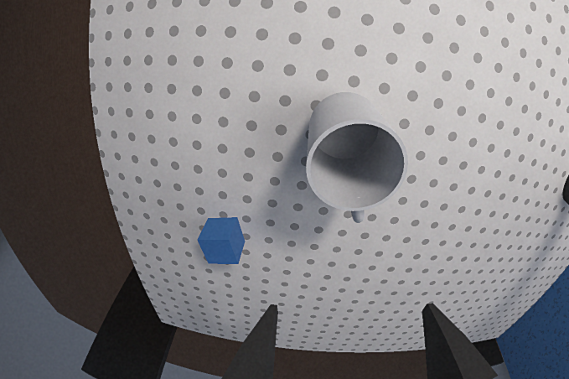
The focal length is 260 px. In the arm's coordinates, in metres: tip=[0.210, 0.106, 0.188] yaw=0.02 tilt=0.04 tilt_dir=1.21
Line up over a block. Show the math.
Block: at (221, 241)
Spot straight below the gripper: (333, 150)
Offset right in the image ≈ -0.125 m
Offset up in the image ≈ -0.103 m
Image right, in the arm's axes = (cos(yaw), sin(yaw)) = (cos(0.02), sin(0.02)) = (1.000, 0.020)
Image up, in the arm's axes = (-sin(yaw), cos(yaw)) = (-0.020, 1.000)
Move = offset right × image right + offset up × image up = -0.125 × (1.000, 0.020) + (-0.103) × (-0.020, 1.000) = (-0.123, -0.105) m
Goal = tip + move = (0.210, 0.106) + (-0.123, -0.105) = (0.087, 0.001) m
Length of the move = √((-0.123)² + (-0.105)²) = 0.162 m
Lined up before moving (within 0.02 m)? 0.162 ≥ 0.02, so no
